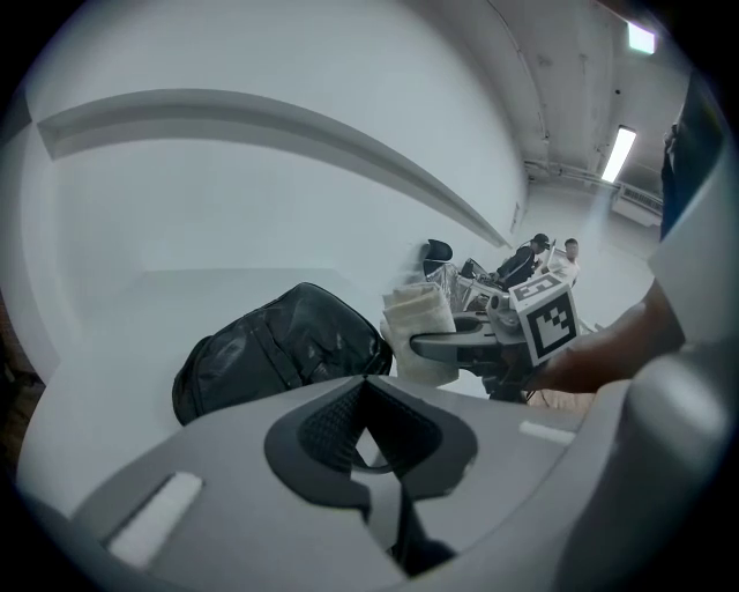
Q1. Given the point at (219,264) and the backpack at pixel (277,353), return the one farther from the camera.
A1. The point at (219,264) is the farther one.

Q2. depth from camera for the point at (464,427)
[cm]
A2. Roughly 5.2 centimetres.

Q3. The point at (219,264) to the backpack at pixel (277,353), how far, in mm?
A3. It's about 731 millimetres.

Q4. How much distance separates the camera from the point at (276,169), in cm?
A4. Roughly 63.6 centimetres from the viewpoint.

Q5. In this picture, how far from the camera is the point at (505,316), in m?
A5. That's 0.172 metres.

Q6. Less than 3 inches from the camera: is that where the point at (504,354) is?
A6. Nope.

